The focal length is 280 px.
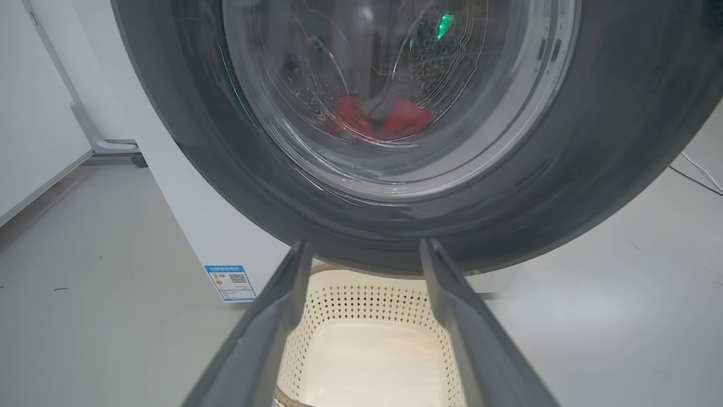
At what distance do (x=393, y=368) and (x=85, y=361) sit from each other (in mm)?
469

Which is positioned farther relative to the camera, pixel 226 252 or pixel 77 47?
pixel 77 47

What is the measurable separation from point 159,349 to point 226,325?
98 mm

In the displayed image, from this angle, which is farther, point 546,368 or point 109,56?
point 546,368

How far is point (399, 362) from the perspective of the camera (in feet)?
1.517

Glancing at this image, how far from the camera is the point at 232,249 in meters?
0.437

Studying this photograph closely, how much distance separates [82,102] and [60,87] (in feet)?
0.216

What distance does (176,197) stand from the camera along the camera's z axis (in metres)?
0.379

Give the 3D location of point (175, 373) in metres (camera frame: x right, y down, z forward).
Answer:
(-0.279, 0.234, 0.396)

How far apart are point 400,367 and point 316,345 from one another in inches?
5.76

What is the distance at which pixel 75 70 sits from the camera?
0.793 m

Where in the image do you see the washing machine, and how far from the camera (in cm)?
[192, 215], 39.9 cm

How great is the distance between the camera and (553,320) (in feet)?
1.951

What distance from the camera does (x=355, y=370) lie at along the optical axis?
44.4 cm

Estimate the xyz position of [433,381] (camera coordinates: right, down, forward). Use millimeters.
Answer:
(112, 263, 431)

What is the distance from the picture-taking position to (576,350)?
55.0 centimetres

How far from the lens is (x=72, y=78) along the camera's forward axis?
0.806m

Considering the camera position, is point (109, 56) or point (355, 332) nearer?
point (109, 56)

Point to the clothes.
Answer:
[378, 119]
